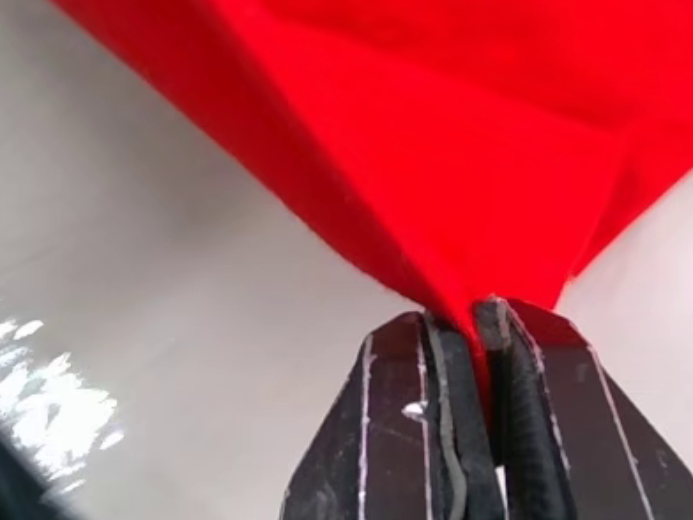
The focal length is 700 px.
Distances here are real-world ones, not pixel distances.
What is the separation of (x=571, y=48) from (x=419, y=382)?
86 mm

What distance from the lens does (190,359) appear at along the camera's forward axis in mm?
153

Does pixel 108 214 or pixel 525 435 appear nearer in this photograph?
pixel 525 435

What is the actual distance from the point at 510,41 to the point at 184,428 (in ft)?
0.347

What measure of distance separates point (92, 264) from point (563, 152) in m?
0.105

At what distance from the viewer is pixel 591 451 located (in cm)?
6.2

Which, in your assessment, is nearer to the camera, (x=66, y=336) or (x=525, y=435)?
(x=525, y=435)

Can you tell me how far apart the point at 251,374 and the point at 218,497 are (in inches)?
1.12

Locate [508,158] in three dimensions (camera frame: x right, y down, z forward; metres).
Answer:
(0.031, -0.019, 0.129)

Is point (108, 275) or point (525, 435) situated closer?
point (525, 435)

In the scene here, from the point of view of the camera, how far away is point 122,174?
157mm

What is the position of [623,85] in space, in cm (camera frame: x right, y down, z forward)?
(5.3, -3.3, 12.8)

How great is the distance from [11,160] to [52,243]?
0.072 feet

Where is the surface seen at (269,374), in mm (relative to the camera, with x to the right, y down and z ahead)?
(-16, 24, 148)

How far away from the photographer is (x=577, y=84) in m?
0.129

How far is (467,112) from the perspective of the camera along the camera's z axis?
0.428 ft

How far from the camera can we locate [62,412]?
161 mm

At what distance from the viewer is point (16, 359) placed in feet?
0.537

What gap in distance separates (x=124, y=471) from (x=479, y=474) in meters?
0.114

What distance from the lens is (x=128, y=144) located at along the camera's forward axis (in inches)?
6.15

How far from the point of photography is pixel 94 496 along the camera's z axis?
158 millimetres
